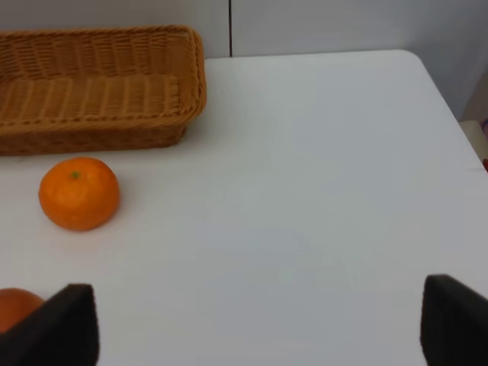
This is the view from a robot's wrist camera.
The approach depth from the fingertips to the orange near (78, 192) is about 29.7 cm.
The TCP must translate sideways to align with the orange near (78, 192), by 14.6 cm to the left.
